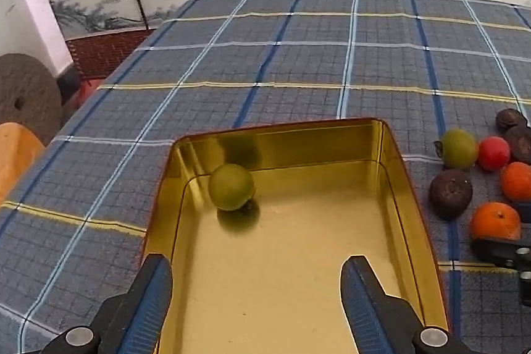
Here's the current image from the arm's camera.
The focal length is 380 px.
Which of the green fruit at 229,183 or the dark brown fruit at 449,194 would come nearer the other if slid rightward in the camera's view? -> the green fruit
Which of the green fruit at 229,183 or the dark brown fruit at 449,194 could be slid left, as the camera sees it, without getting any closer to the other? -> the green fruit
